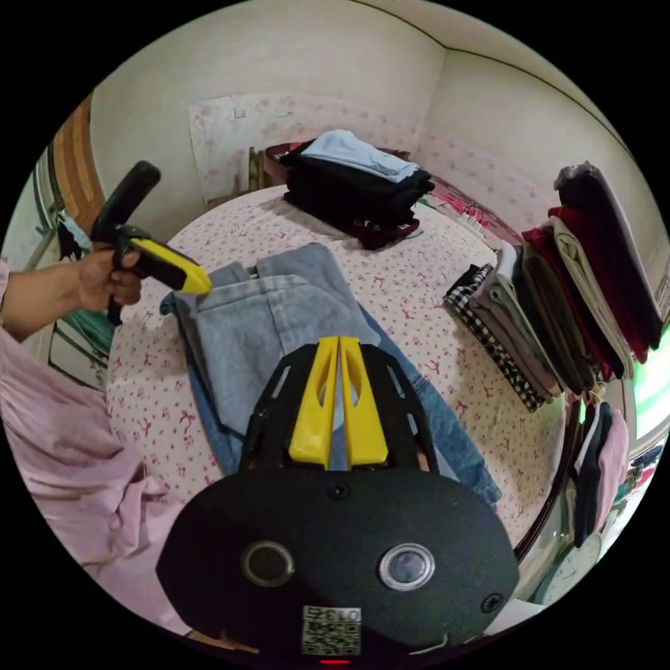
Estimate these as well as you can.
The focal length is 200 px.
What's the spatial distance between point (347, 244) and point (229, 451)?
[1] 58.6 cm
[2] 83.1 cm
1
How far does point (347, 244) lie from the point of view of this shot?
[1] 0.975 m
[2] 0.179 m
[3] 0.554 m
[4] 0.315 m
3
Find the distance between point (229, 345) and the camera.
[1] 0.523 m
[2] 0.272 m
2
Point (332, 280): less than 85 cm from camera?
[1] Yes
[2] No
1
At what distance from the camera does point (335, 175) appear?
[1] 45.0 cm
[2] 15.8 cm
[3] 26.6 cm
1
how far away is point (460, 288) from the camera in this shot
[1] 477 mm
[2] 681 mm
1
